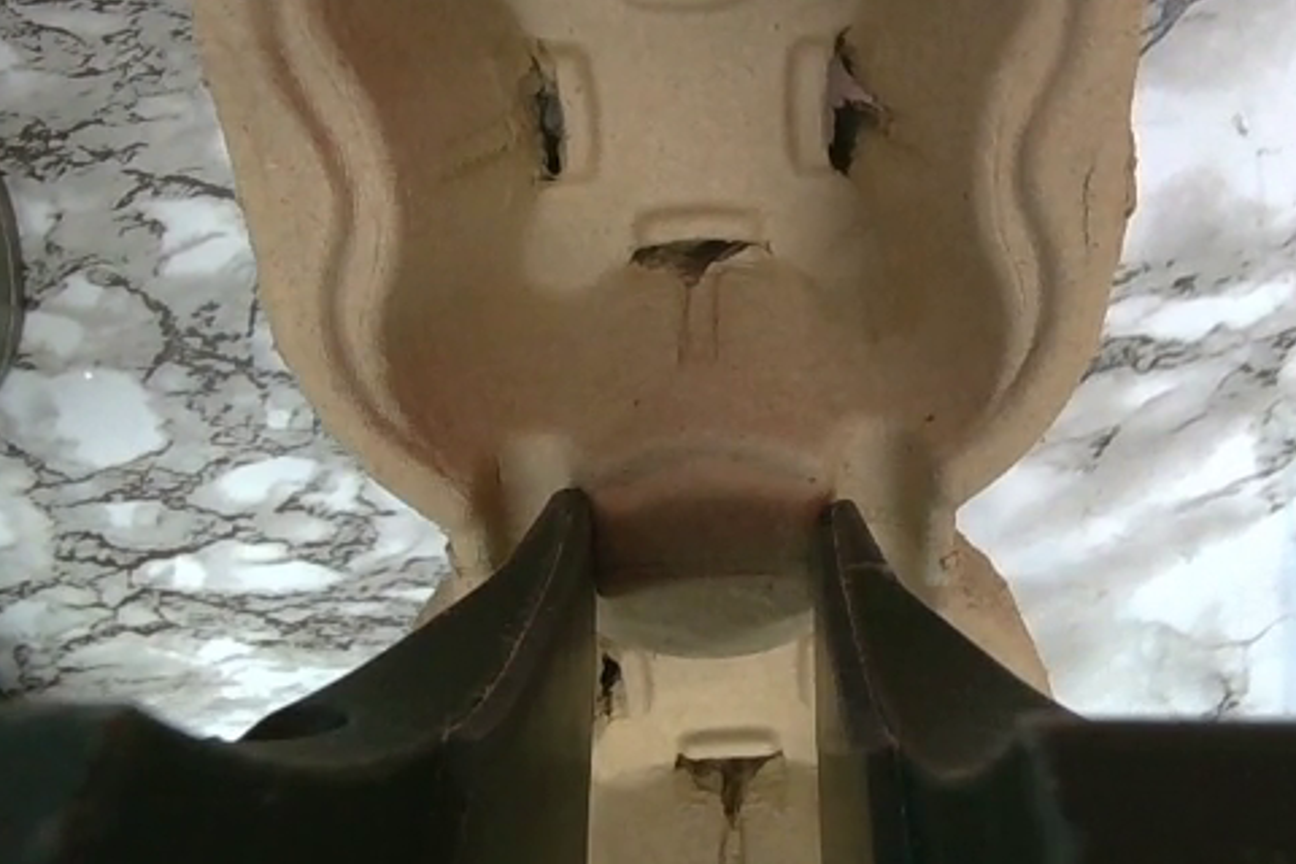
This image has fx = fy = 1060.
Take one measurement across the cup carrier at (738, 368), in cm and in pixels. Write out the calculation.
Actual span ≈ 10.0 cm
Endpoints: (292, 368), (1084, 368)
Span in the image = 1084 − 292 = 792 px
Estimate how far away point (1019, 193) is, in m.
0.13
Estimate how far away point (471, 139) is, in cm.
14.5
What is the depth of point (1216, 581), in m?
0.23
